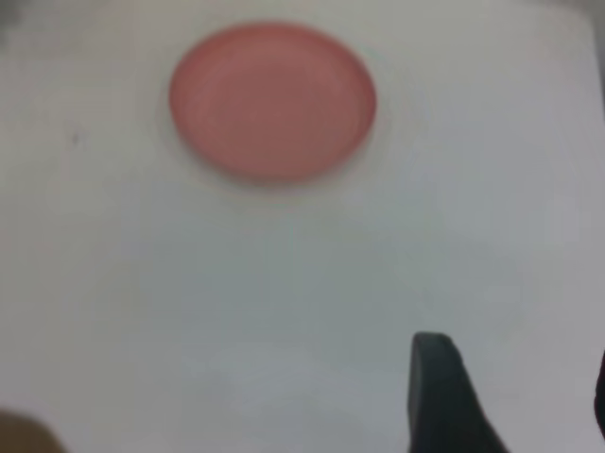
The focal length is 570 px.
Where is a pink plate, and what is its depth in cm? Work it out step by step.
Location: (272, 101)
Edges: (169, 102), (375, 102)
Size in the image = 375 - 169 = 206 px
Real size ≈ 20.5 cm
Depth = focal length * real size / size in the image = 570 * 20.5 / 206 = 56.7 cm
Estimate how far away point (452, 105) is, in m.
0.598
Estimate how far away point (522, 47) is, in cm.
65.2
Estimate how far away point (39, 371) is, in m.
0.432
